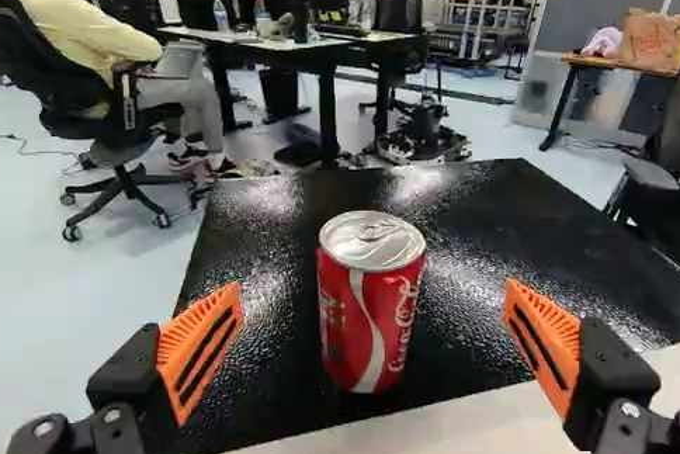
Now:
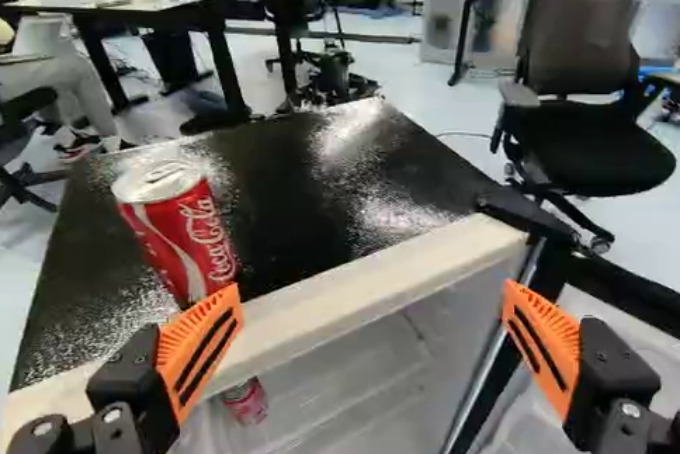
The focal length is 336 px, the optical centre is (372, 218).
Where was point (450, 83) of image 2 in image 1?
[542, 148]
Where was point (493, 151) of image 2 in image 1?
hidden
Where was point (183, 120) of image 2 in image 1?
[278, 147]
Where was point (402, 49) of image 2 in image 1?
[492, 109]
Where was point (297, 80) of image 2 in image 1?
[387, 126]
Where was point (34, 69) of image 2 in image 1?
[170, 86]
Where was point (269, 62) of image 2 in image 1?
[361, 105]
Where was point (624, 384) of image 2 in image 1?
on the gripper
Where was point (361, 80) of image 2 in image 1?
[451, 133]
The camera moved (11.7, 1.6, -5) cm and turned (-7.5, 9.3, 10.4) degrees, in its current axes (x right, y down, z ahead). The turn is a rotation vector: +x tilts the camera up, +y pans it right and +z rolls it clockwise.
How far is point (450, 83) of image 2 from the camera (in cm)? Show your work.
Same point in image 1: (542, 148)
Lens distortion: small
Corrected for the turn = (542, 148) rotated by (7.5, -9.3, -10.4) degrees = (465, 82)
Disparity in x = 465 - 450 = 15 px
Pixels from centre = 465 - 372 = 93 px
Depth = (focal length × move right - pixels from centre × move ahead) / disparity = (336 × 11.7 - 93 × (-5)) / 15 = (3931.2 - (-465)) / 15 = 4396.2 / 15 = 293.1 cm
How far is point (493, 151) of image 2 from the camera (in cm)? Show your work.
Same point in image 1: hidden, so can't triangulate
Estimated depth ≈ 143.0 cm
